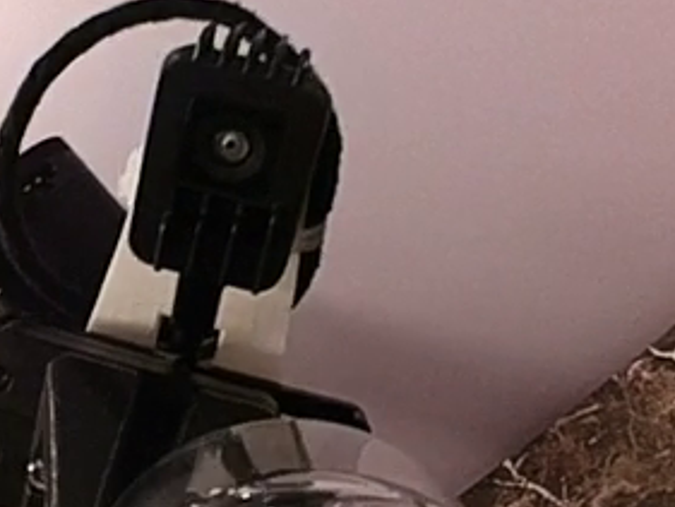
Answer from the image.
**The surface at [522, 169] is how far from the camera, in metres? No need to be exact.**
Estimated at 0.71 m.

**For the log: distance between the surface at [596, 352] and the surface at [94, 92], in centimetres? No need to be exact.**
That's roughly 50 cm.

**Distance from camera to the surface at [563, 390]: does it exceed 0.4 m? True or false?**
true

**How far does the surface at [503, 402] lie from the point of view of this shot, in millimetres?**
Somewhere near 738 mm.

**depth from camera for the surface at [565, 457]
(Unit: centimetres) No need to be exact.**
The camera is 64 cm from the surface at [565, 457].

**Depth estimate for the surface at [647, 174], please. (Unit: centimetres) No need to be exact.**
I'd say 71 cm.

